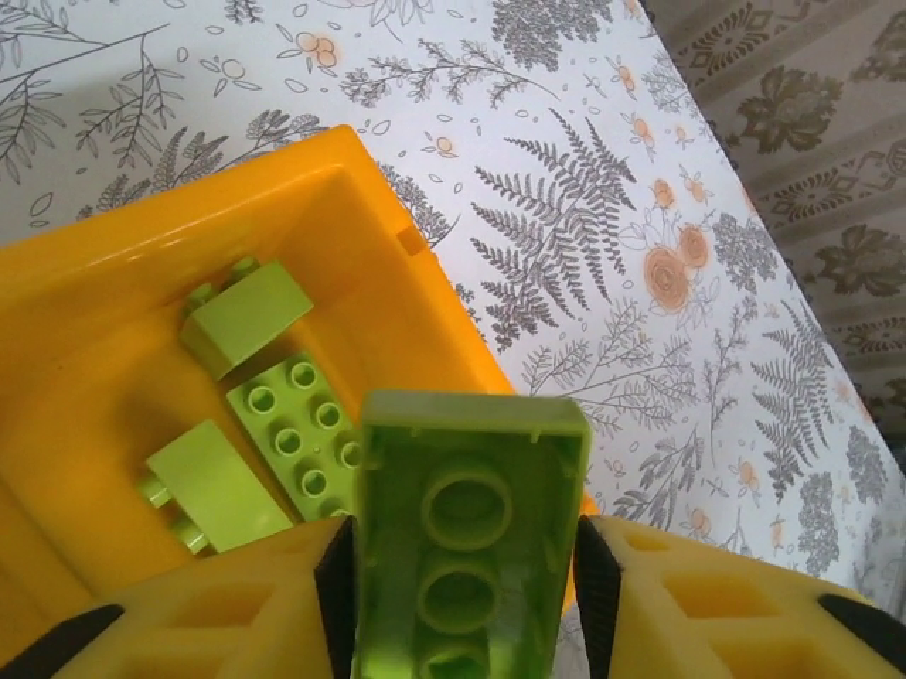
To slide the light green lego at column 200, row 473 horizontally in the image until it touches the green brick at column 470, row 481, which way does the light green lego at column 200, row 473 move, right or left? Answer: Right
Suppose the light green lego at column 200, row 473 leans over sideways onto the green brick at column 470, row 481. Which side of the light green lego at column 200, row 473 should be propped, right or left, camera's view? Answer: Right
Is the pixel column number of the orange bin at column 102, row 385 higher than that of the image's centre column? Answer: No
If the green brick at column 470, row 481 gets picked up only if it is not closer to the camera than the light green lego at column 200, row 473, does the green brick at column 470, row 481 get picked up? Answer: No
